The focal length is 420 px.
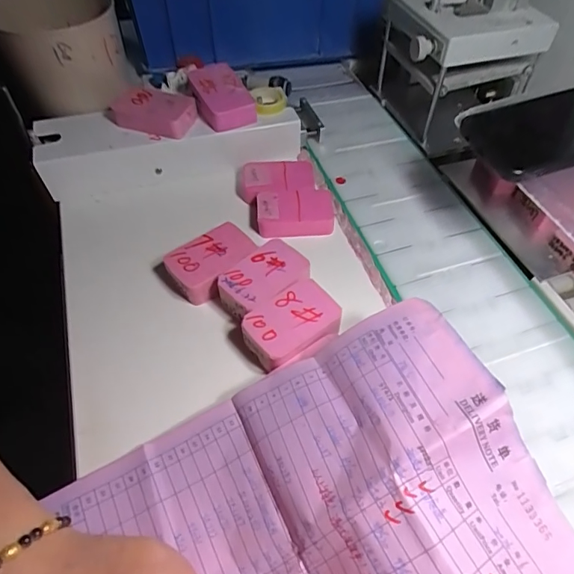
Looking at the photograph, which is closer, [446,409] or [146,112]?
[446,409]

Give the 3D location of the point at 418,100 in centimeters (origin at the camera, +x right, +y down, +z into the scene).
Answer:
(17.8, -24.9, 58.5)

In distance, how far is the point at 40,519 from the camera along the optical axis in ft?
0.70

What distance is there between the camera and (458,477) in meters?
0.21

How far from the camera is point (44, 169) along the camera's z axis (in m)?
0.42

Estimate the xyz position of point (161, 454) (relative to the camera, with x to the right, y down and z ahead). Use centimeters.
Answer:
(-8.2, 11.0, 27.4)

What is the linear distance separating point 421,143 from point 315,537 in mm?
430

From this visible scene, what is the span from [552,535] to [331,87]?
550 mm

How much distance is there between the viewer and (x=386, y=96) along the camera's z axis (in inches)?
22.54

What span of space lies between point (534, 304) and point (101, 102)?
464 mm

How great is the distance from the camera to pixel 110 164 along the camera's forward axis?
0.44 meters

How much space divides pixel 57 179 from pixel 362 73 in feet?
1.40

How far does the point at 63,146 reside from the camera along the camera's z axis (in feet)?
1.43

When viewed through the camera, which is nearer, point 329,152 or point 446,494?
point 446,494

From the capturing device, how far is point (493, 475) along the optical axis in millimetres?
208

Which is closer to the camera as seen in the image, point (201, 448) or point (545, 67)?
point (201, 448)

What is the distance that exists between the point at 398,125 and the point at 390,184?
12.4 centimetres

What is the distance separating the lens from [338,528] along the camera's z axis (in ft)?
0.69

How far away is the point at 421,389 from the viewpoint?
0.23 m

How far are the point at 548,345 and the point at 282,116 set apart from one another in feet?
1.12

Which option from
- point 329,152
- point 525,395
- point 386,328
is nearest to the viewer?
point 386,328

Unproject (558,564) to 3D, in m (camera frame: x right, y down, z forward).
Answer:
(0.137, 0.140, 0.193)

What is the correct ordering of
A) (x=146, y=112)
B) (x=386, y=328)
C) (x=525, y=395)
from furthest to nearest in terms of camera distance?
(x=146, y=112), (x=525, y=395), (x=386, y=328)
